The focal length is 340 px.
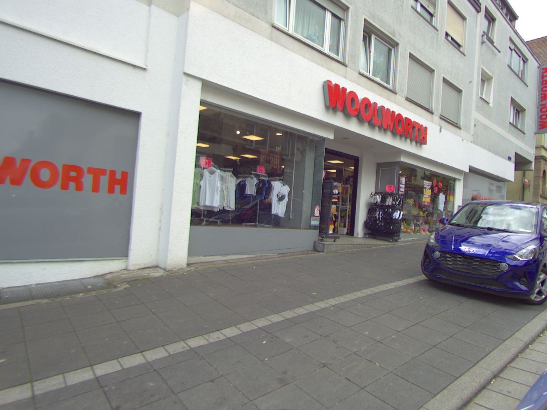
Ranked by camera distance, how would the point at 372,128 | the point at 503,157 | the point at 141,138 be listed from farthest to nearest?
the point at 503,157 > the point at 372,128 > the point at 141,138

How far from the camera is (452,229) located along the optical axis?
18.3ft

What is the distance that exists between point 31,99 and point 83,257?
2.37 m

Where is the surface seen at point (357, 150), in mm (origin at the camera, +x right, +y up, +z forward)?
(2785, 1730, 11137)

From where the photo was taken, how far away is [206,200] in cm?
685

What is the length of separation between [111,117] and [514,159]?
1887cm

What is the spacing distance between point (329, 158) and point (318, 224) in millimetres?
6778

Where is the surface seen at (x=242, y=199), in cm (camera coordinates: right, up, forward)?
(-77, 14, 853)

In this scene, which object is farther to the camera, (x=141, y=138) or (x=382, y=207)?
(x=382, y=207)

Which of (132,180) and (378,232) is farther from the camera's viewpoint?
(378,232)

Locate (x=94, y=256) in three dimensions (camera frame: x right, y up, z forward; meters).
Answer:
(-2.86, -0.80, 5.56)

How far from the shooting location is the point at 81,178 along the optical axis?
5446 millimetres

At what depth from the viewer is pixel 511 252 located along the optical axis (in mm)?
4746

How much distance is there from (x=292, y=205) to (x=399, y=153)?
4.40m

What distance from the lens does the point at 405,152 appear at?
427 inches

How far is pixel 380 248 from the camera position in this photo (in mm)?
8920

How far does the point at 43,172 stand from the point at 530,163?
2392cm

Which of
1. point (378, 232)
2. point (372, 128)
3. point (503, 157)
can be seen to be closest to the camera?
point (372, 128)

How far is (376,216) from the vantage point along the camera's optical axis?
1136 centimetres

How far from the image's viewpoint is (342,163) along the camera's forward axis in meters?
15.9

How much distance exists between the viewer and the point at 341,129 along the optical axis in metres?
8.96

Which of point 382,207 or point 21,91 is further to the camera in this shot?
point 382,207

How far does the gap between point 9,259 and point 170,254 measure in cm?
218
